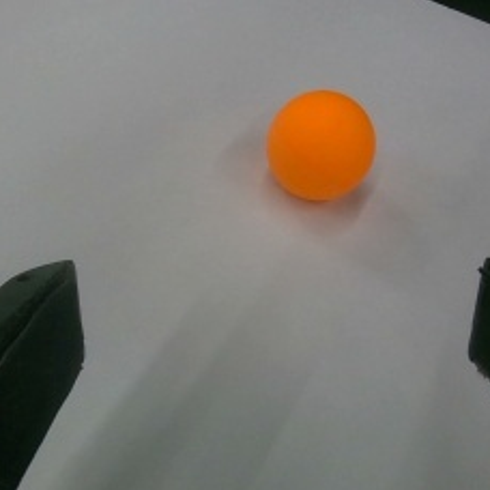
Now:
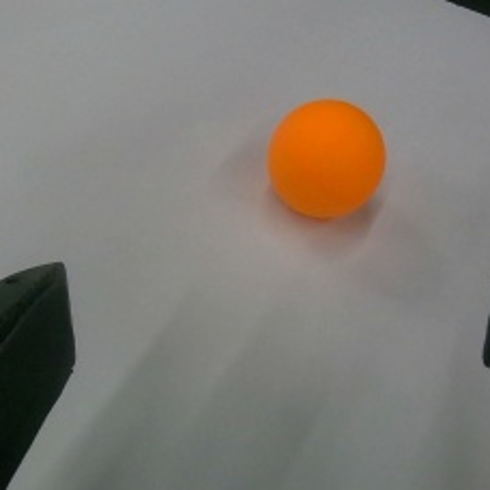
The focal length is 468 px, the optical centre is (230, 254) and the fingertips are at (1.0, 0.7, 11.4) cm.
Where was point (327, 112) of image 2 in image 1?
[323, 102]
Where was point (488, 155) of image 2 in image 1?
[474, 147]
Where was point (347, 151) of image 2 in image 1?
[340, 138]
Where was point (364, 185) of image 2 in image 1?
[355, 170]
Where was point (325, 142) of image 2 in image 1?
[320, 129]
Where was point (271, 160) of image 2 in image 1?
[270, 146]
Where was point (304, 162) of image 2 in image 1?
[300, 147]
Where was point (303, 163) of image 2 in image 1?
[299, 148]
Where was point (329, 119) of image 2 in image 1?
[324, 108]
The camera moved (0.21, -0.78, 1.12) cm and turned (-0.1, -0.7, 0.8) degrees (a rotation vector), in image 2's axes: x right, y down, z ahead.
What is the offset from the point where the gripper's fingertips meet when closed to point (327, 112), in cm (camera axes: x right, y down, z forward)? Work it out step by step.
In image 1: (323, 102)
Lens distortion: small
Without the rotation = (323, 102) rotated by (0.1, 0.7, -0.8) degrees = (327, 99)
Parallax in y = 99 - 112 = -13 px
Pixels from centre = 99 - 254 = -155 px
Depth = (focal length * move down - pixels from centre * move ahead) / parallax = (468 * (-0.78) - (-155) * 1.12) / (-13) = (-365.04 - (-173.6)) / (-13) = -191.44 / (-13) = 14.7 cm
Right of the camera = (x - centre x) * depth / focal length = (327 - 230) * 14.7 / 468 = 3.0 cm
Down from the camera = (y - centre y) * depth / focal length = (112 - 254) * 14.7 / 468 = -4.5 cm
From the fingertips = (right, down, depth) - fingertips = (3.0, -4.5, 14.7) - (1.0, 0.7, 11.4) = (2.0, -5.2, 3.3) cm
If I closed now, would that point be between the fingertips? no
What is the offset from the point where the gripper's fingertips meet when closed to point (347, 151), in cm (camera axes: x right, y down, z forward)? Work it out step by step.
In image 1: (340, 138)
Lens distortion: small
Without the rotation = (340, 138) rotated by (0.1, 0.7, -0.8) degrees = (344, 135)
Parallax in y = 135 - 151 = -16 px
Pixels from centre = 135 - 254 = -119 px
Depth = (focal length * move down - pixels from centre * move ahead) / parallax = (468 * (-0.78) - (-119) * 1.12) / (-16) = (-365.04 - (-133.28)) / (-16) = -231.76 / (-16) = 14.5 cm
Right of the camera = (x - centre x) * depth / focal length = (347 - 230) * 14.5 / 468 = 3.6 cm
Down from the camera = (y - centre y) * depth / focal length = (151 - 254) * 14.5 / 468 = -3.2 cm
From the fingertips = (right, down, depth) - fingertips = (3.6, -3.2, 14.5) - (1.0, 0.7, 11.4) = (2.6, -3.9, 3.1) cm
If I closed now, would that point be between the fingertips? no
